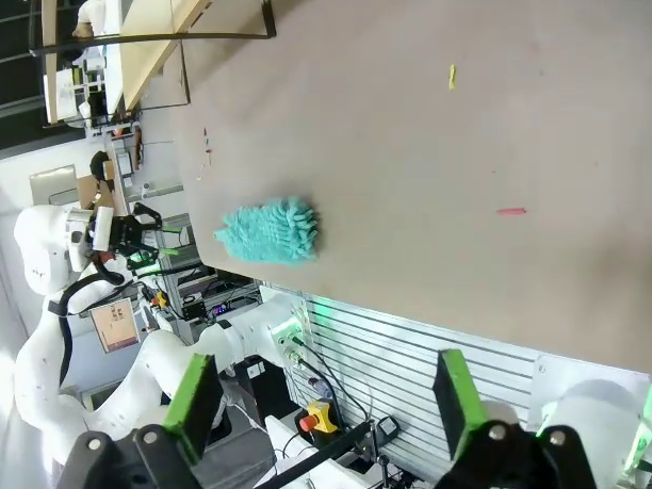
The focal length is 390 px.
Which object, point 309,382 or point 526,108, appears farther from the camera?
point 309,382

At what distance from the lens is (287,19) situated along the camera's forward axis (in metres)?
0.51

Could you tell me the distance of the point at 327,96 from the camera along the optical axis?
0.49 meters

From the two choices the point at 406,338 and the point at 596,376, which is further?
the point at 406,338

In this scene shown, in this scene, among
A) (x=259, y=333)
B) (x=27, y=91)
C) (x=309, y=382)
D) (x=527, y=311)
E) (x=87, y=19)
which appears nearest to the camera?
(x=527, y=311)

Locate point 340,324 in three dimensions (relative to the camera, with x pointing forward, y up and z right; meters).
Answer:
(0.855, -0.180, 0.033)

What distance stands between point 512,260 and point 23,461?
10.745 feet

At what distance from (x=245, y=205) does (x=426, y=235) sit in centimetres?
43.7

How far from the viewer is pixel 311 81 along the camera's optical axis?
50.4 cm

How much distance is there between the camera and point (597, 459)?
0.30 metres

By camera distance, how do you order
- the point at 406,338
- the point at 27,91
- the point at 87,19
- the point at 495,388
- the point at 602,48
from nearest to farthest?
the point at 602,48, the point at 495,388, the point at 406,338, the point at 87,19, the point at 27,91

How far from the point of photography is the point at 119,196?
202.9 centimetres

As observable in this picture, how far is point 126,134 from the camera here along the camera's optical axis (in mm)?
4565

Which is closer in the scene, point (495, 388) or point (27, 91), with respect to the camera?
point (495, 388)

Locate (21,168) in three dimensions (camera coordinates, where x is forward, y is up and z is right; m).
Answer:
(3.738, 0.994, -3.859)

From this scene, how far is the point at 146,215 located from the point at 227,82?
0.32 meters

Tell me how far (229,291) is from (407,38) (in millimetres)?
2696

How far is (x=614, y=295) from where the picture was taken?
267mm

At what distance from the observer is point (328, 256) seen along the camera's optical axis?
584 millimetres

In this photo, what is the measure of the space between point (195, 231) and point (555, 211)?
94.2cm

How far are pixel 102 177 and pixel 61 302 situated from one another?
1.68 m

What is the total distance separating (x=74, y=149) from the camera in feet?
13.91

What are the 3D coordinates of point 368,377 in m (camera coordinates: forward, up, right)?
(0.823, -0.298, 0.095)
